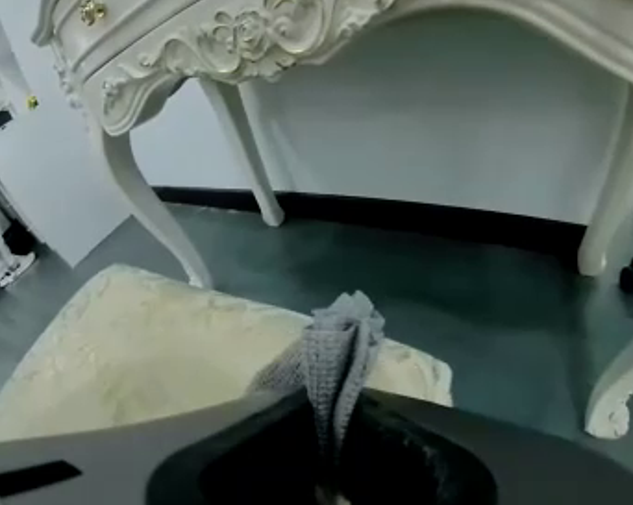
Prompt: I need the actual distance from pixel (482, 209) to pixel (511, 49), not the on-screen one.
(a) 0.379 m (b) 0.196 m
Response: a

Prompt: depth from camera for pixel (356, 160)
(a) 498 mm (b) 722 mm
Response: b

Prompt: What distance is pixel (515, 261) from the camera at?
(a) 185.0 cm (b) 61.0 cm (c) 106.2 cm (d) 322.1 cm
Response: b

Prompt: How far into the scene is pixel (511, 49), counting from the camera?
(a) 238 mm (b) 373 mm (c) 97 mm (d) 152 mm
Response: b

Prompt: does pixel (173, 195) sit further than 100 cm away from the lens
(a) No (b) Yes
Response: b

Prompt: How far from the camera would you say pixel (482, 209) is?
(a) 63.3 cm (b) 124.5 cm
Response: a

